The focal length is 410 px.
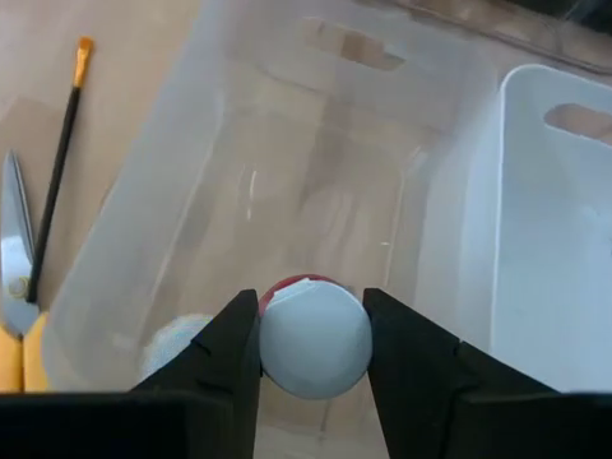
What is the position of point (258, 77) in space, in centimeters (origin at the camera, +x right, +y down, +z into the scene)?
(-3.2, -10.0, 27.0)

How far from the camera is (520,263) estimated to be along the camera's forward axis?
0.26m

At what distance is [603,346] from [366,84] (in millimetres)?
206

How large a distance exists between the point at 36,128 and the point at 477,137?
242 millimetres

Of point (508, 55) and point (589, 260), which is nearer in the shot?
point (589, 260)

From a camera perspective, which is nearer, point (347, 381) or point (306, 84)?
point (347, 381)

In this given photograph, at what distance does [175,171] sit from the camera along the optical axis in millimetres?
237

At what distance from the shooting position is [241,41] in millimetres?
225

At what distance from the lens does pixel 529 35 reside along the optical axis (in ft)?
1.14

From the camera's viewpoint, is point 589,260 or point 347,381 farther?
point 589,260

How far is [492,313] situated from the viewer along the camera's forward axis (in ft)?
0.52

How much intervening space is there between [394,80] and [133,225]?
169 mm

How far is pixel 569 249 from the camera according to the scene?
0.27 meters

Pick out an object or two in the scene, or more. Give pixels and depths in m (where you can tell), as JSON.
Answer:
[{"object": "white tray", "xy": [580, 242], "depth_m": 0.272}, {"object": "clear bin", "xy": [247, 179]}, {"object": "thin brush", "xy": [58, 161], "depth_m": 0.221}, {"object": "red paint bottle", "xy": [311, 334], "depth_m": 0.092}]

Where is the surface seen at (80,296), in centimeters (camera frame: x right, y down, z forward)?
(-11.3, 3.4, 19.9)

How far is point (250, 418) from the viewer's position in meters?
0.08

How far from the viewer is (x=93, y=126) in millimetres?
238

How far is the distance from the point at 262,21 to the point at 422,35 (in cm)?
8.1
